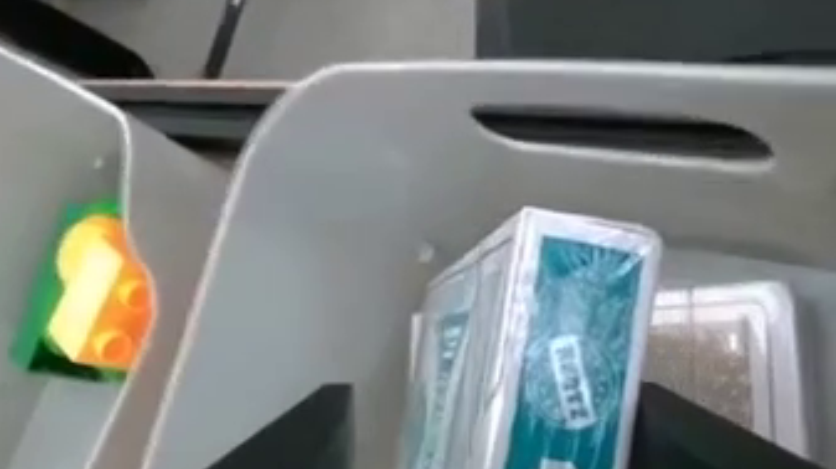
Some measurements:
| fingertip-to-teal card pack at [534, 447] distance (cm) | 1.2 |
